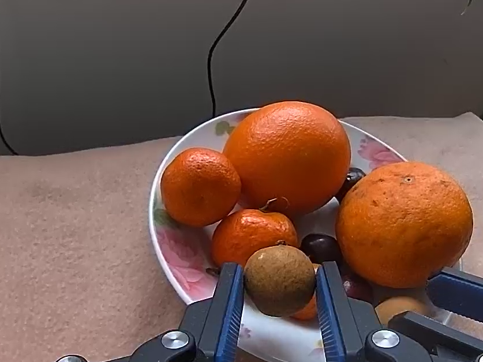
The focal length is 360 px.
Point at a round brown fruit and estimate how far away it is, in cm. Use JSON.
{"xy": [279, 272], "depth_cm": 11.5}
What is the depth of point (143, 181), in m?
0.209
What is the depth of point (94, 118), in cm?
33.7
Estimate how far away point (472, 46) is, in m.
0.540
